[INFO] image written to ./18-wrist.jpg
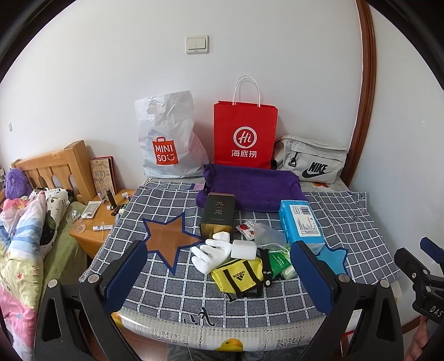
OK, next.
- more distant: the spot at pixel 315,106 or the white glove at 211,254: spot at pixel 315,106
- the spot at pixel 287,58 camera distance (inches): 19.4
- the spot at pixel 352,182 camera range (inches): 28.9
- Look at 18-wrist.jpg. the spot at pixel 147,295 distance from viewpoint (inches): 11.4
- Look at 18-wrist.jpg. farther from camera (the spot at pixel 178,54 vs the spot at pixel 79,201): spot at pixel 79,201
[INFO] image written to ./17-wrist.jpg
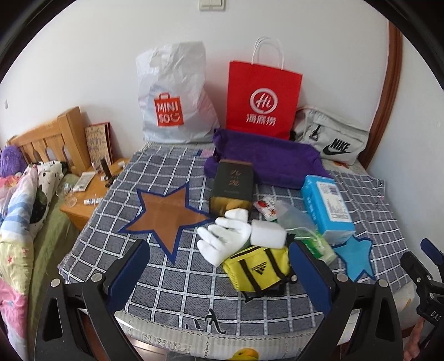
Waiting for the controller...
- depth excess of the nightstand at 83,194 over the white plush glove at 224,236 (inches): 11.6
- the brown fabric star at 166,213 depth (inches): 13.3
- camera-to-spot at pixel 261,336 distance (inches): 7.3
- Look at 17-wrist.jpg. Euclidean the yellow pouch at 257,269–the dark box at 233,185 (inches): 6.2
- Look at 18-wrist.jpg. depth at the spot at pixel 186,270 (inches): 13.7
